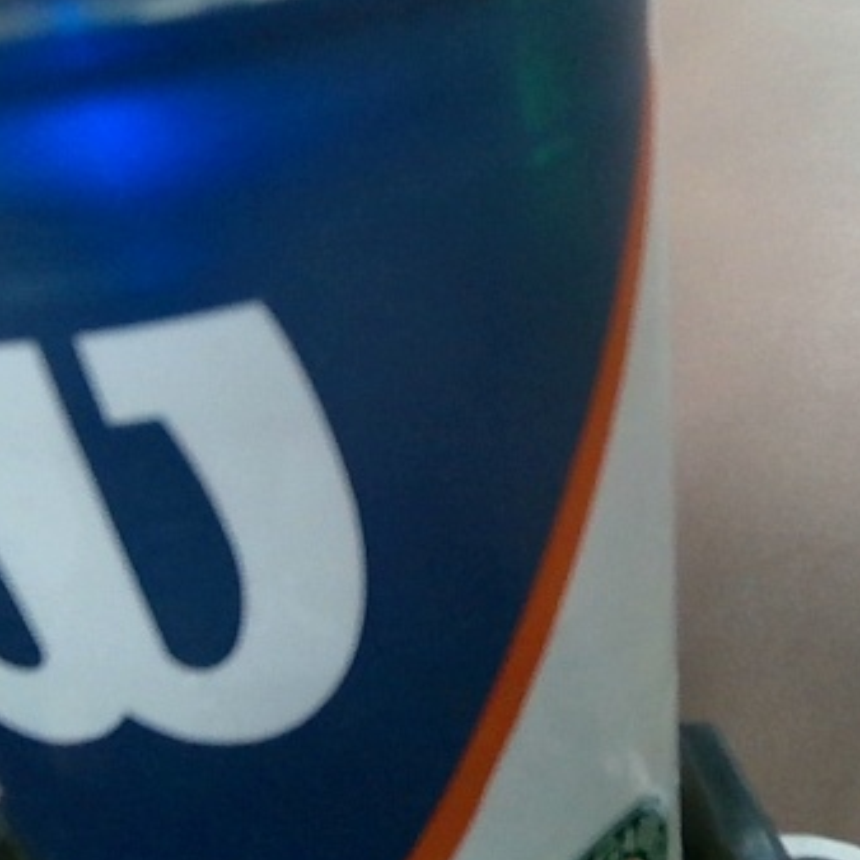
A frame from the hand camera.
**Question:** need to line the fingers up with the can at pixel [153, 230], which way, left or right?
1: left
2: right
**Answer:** 1

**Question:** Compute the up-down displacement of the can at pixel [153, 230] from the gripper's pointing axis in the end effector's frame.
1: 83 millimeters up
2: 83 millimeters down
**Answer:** 1

